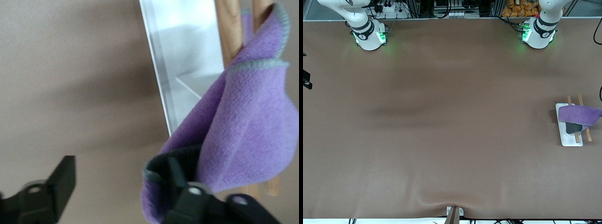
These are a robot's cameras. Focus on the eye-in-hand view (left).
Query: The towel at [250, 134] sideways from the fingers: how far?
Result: 3.4 inches right to line up with the towel at [250, 134].
